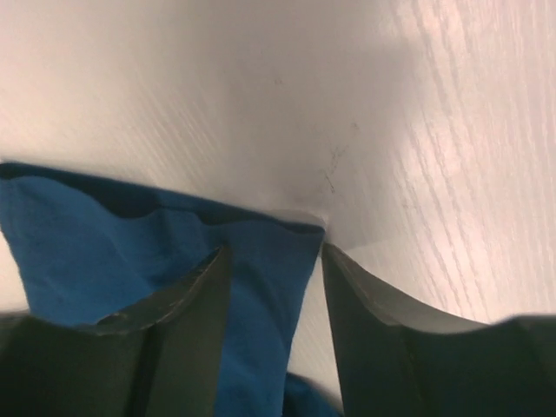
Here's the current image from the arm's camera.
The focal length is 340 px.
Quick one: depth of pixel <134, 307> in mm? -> The camera is 84 mm from pixel <134, 307>.
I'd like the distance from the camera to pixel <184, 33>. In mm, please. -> I'd say 125 mm.
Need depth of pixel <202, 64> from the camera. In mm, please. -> Roughly 130 mm from the viewpoint.
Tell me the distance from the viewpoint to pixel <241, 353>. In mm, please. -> It's 187 mm away.
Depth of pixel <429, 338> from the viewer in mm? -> That's 45 mm.
